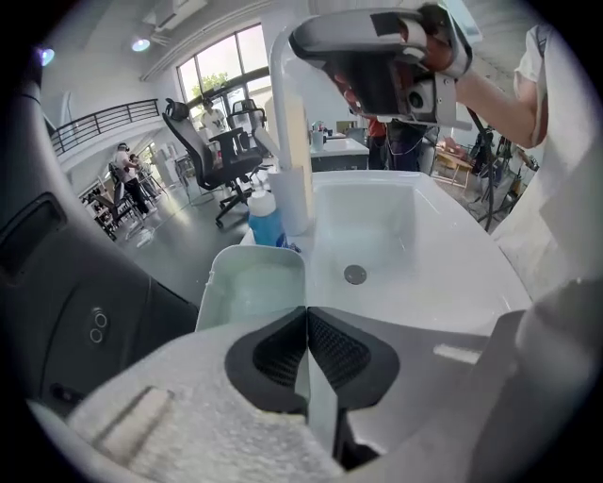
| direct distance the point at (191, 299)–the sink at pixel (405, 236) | 115.4 centimetres |
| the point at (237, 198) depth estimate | 127.3 centimetres |
